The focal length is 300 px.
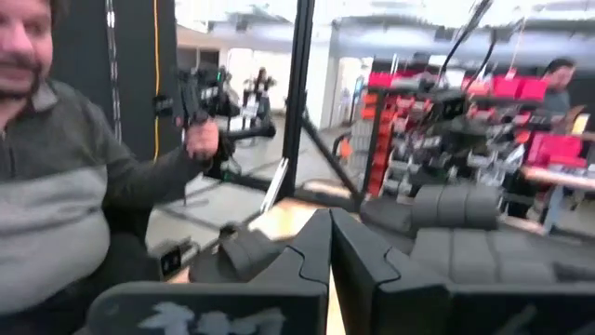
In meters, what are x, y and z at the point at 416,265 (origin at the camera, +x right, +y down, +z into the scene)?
(0.025, 0.021, 0.063)

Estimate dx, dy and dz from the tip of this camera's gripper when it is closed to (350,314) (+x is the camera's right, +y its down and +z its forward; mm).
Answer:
(3, 19, -32)

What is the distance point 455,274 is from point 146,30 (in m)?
2.36

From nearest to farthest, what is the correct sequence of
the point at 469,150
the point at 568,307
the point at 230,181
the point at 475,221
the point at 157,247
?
the point at 568,307 → the point at 475,221 → the point at 157,247 → the point at 469,150 → the point at 230,181

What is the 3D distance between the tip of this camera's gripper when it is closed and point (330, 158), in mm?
644

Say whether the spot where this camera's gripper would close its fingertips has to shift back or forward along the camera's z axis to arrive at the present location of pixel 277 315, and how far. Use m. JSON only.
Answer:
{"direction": "back", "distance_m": 0.075}

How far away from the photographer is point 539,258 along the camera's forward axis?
183 millimetres

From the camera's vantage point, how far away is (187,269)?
47.2 centimetres

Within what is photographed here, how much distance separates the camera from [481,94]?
185.5 cm

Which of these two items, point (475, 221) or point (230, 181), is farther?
point (230, 181)

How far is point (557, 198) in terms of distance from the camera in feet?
6.29

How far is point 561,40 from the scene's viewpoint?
3375 millimetres

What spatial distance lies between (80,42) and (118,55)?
20.3 cm

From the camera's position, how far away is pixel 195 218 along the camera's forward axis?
2227 mm

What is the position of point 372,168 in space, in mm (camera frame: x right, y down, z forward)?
(599, 8, 2440)

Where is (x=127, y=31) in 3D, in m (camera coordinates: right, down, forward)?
(-1.108, -0.886, 1.921)

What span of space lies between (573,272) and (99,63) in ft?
7.56

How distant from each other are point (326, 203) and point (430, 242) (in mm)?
541

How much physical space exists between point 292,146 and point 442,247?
57.8cm

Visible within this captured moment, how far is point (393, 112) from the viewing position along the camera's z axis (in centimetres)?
223.9

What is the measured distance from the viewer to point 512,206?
6.694ft

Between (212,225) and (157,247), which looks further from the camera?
(212,225)

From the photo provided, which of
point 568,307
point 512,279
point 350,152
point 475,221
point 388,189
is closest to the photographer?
point 568,307

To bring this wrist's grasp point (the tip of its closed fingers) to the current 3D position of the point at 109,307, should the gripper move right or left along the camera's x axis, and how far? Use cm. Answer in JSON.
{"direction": "left", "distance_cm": 3.3}

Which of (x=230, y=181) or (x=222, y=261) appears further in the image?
(x=230, y=181)

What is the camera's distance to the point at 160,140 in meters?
2.20

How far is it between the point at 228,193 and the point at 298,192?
210.2 cm
